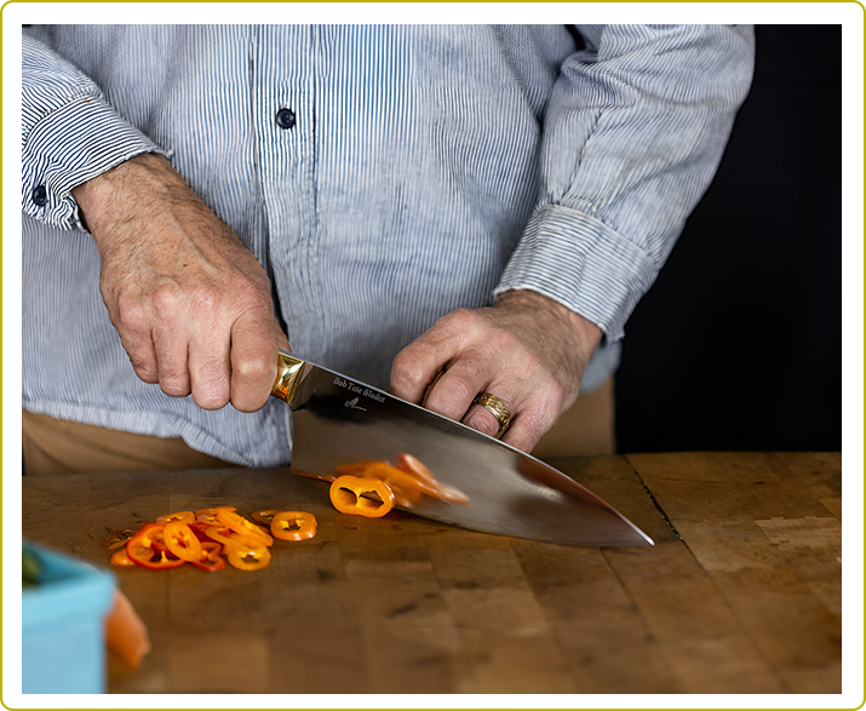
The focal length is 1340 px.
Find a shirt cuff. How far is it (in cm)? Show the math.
Position in the image: (580, 268)
Edges: (521, 239), (642, 296)
Size in the image = sqrt((642 - 521)^2 + (296 - 239)^2) = 134 px
Physical size ≈ 9.1 cm
Depth = focal length * physical size / size in the image = 1340 * 9.1 / 134 = 91.0 cm
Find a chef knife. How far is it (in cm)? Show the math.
Position in the image: (446, 457)
Edges: (275, 391), (649, 544)
Size in the image = sqrt((649 - 275)^2 + (544 - 391)^2) = 404 px
Physical size ≈ 24.2 cm
Depth = focal length * physical size / size in the image = 1340 * 24.2 / 404 = 80.3 cm
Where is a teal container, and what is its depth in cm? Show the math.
Position in the image: (64, 626)
Edges: (62, 695), (67, 555)
Size in the image = sqrt((67 - 62)^2 + (695 - 555)^2) = 140 px
Physical size ≈ 6.8 cm
Depth = focal length * physical size / size in the image = 1340 * 6.8 / 140 = 65.1 cm
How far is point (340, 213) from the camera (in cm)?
90.8
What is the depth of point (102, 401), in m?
0.947
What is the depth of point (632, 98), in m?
0.908
